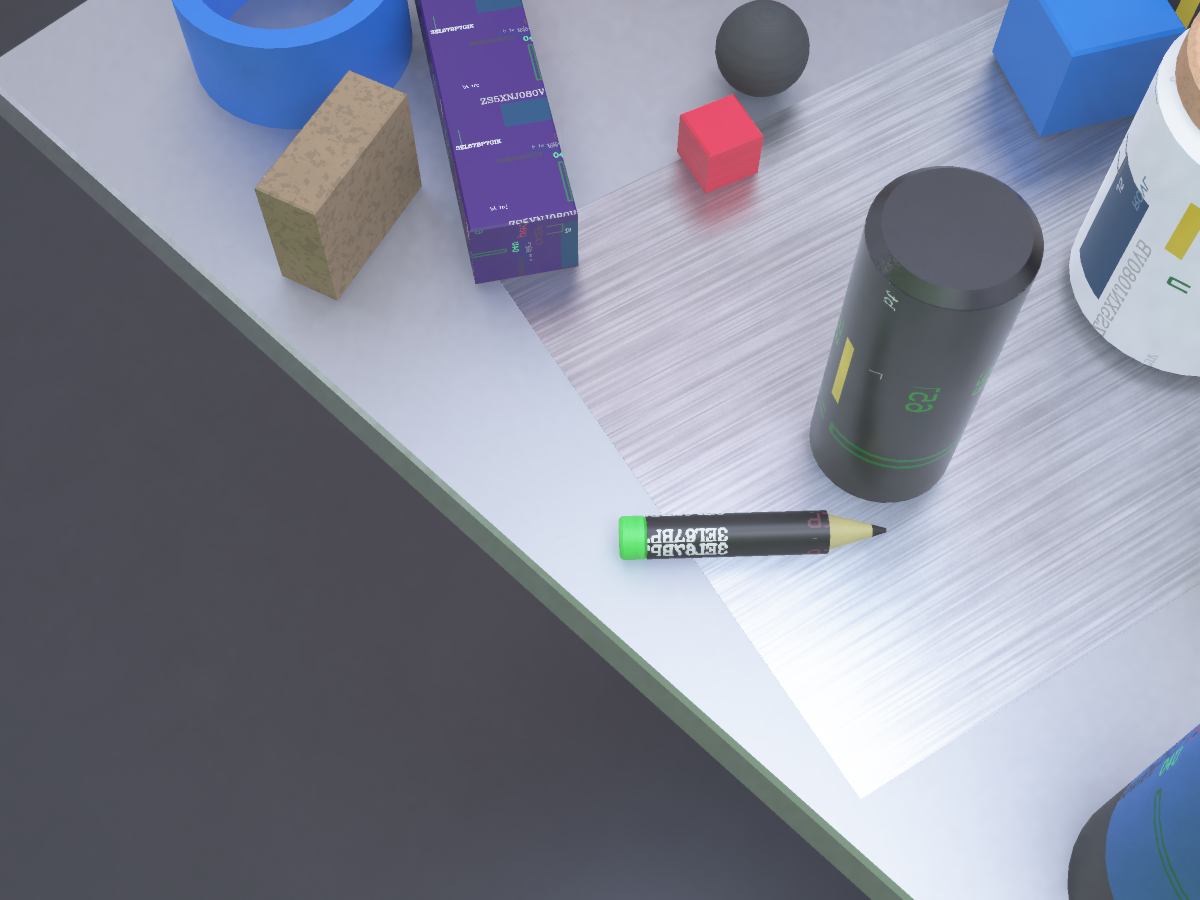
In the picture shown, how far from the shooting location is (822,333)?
571 millimetres

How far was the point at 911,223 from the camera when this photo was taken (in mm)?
430

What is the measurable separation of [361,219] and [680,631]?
203mm

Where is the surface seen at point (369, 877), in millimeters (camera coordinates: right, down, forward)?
(-214, 396, 1347)

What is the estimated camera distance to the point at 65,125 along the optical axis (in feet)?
2.03

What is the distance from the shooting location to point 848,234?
59.4 centimetres

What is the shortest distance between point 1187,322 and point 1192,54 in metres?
0.10

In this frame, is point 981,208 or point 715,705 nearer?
point 981,208

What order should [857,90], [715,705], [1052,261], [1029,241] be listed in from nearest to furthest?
1. [1029,241]
2. [715,705]
3. [1052,261]
4. [857,90]

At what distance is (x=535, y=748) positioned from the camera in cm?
140.6

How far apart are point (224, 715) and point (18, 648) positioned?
0.23 m

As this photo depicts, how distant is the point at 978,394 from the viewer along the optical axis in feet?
1.58

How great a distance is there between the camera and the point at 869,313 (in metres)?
0.45

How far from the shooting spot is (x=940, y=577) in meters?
0.52

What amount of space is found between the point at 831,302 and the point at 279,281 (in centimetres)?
22.1

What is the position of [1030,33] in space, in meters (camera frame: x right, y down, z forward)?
(0.179, -0.173, 0.603)

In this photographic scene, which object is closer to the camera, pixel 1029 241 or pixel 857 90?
pixel 1029 241
